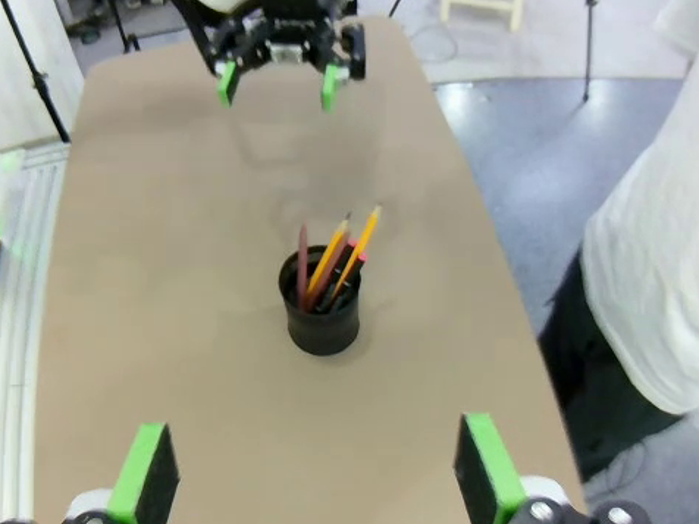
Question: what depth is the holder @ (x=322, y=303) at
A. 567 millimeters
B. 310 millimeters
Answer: A

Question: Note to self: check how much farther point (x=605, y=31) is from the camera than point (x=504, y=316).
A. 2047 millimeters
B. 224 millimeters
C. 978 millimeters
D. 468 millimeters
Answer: A

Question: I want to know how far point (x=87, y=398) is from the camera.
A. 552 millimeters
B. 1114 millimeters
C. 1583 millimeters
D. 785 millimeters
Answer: A

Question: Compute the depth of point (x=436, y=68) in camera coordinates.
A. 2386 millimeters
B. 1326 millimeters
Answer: A

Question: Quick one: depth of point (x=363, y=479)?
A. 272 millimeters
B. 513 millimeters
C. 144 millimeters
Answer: B

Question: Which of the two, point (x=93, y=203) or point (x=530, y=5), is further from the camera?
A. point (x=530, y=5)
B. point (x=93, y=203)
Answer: A

